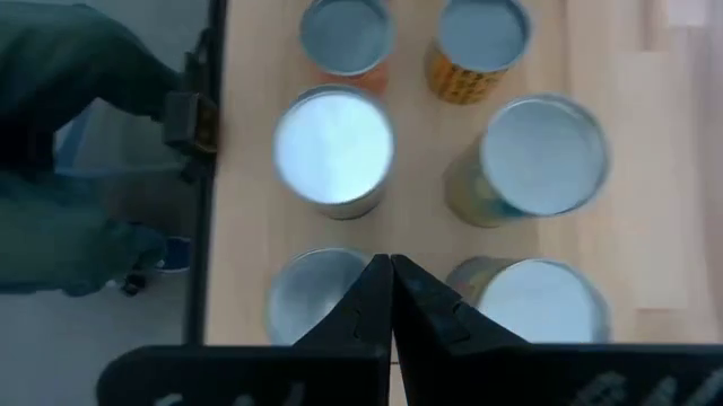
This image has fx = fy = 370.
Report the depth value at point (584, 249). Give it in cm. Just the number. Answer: 32.8
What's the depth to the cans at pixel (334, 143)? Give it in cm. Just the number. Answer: 20.3
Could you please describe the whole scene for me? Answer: Several cylindrical, can-like containers with grey or silvery tops stand on a light wooden surface, seen from above. Dark gripper parts reach in from the bottom edge. On the left, beyond the edge of the surface, someone in dark green clothing is partly visible.
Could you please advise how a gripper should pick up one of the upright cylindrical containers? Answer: Grip its sides gently, keeping it upright.
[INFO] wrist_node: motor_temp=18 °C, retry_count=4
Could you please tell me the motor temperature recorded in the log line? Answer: The recorded motor temperature is 18 °C.
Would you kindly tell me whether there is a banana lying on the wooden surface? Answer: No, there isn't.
